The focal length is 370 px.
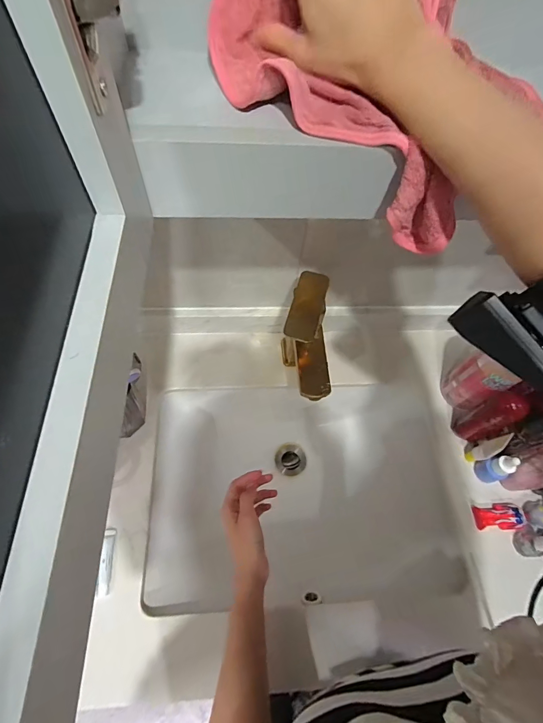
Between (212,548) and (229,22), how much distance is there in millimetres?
609

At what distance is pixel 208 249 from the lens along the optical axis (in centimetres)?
48.6

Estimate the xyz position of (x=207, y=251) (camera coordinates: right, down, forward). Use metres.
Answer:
(-0.084, -0.145, 0.490)

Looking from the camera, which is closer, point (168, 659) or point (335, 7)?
point (335, 7)

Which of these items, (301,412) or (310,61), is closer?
(310,61)

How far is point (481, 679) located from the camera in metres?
0.19

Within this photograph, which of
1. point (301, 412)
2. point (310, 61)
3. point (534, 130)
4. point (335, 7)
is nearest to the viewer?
point (534, 130)

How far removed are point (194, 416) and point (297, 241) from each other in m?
0.34

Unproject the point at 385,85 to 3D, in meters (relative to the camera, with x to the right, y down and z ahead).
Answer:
(0.070, -0.169, 0.228)

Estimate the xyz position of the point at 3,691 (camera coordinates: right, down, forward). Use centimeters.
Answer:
(-8.5, 10.5, 11.8)

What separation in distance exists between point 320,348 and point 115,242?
1.130ft

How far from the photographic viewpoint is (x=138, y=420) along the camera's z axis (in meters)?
0.55

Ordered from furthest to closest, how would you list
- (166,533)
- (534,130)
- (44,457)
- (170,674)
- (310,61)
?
(166,533) → (170,674) → (310,61) → (534,130) → (44,457)

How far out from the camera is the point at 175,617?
0.47 m

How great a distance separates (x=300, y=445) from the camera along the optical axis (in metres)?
0.73

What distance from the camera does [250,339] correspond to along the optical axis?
63.6 cm

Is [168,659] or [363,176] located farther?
[168,659]

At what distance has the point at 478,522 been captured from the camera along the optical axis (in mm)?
528

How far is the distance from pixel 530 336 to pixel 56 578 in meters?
0.26

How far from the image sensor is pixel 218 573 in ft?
1.82

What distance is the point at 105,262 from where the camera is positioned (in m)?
0.20

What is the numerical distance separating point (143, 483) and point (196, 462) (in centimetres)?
10.9

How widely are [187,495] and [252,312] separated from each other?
0.998 ft
